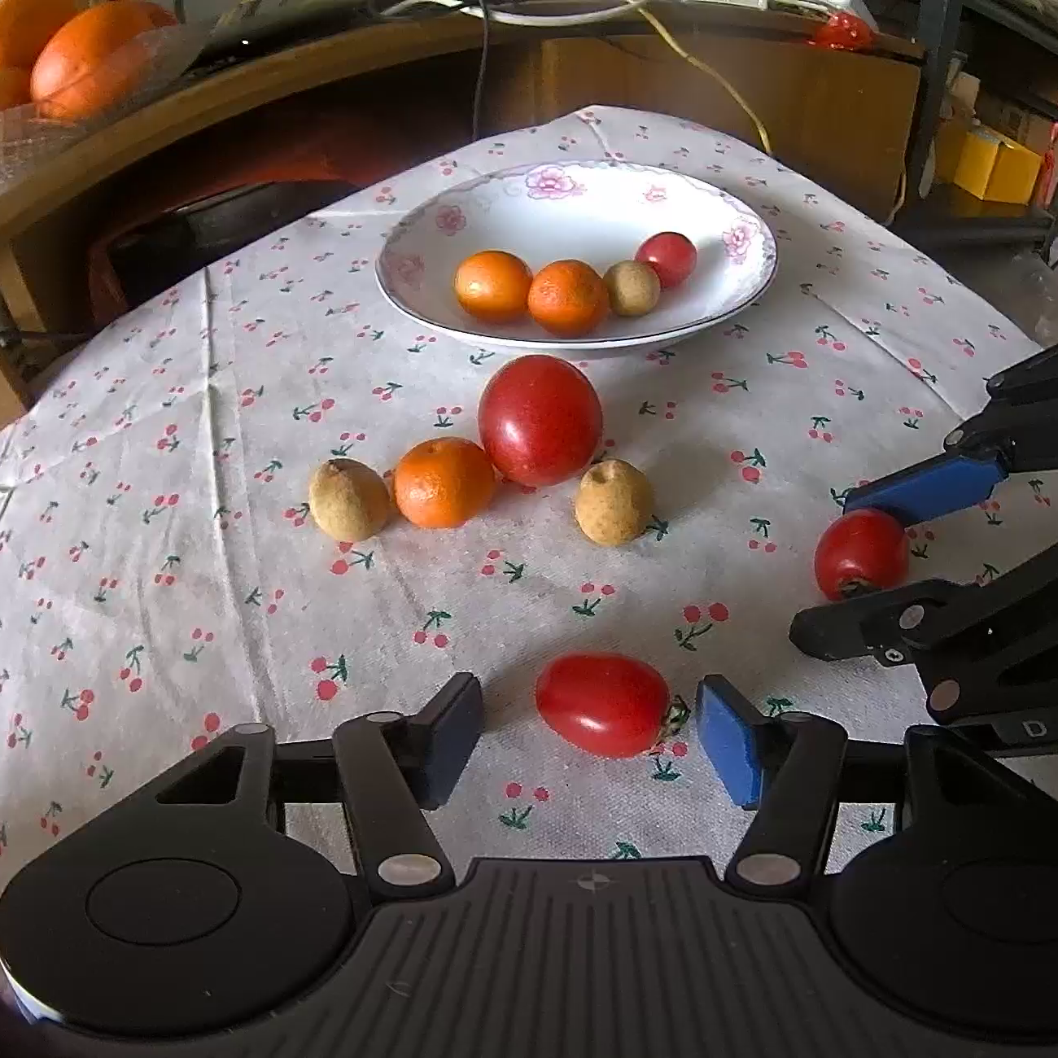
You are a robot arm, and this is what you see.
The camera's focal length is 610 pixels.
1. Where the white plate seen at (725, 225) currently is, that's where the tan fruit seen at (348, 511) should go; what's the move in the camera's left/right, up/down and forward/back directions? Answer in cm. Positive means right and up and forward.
14.3, 15.2, 9.3
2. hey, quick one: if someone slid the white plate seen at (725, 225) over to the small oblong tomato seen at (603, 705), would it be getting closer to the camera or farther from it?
closer
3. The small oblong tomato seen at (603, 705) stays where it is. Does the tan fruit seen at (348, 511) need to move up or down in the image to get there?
down
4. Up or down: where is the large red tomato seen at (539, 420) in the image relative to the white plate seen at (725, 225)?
down
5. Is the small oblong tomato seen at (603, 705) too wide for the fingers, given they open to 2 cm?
yes
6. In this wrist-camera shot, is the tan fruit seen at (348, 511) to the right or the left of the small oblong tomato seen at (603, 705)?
left
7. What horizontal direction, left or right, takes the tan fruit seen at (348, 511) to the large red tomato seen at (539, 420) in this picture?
right
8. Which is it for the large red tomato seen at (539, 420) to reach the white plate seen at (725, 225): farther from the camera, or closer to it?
farther
